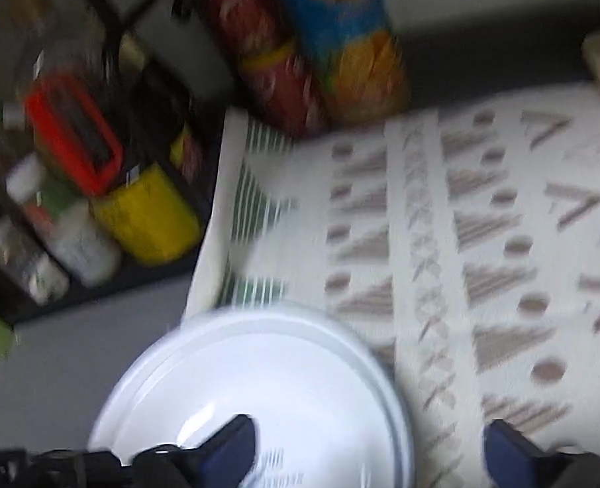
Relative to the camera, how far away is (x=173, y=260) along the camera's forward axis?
0.394m

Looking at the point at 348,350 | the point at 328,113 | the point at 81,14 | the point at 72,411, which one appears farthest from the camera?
the point at 328,113

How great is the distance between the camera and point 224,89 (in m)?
0.492

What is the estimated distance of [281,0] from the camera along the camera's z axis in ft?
1.212

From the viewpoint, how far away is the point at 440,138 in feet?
1.270

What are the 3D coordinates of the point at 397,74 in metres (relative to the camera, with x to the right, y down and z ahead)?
(0.080, -0.149, 0.410)

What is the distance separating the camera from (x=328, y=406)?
0.257 m

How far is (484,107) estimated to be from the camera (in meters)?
0.389

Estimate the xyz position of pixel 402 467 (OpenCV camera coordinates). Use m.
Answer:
(0.045, 0.101, 0.206)

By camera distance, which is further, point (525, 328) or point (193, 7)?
point (193, 7)

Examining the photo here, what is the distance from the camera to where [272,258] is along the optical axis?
374 mm

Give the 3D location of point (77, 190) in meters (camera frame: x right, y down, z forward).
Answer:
(-0.200, -0.052, 0.413)

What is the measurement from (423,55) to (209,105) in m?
0.209

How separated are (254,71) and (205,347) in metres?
0.251

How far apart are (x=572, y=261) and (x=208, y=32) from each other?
1.212ft

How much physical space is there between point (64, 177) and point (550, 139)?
0.401 metres

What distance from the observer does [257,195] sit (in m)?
0.409

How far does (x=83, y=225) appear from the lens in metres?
0.415

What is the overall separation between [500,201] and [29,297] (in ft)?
1.525

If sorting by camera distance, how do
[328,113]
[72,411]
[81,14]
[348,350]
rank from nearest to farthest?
[348,350] < [81,14] < [72,411] < [328,113]

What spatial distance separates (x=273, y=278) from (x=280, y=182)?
0.100 m

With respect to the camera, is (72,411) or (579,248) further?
(72,411)

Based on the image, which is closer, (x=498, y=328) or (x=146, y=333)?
(x=498, y=328)
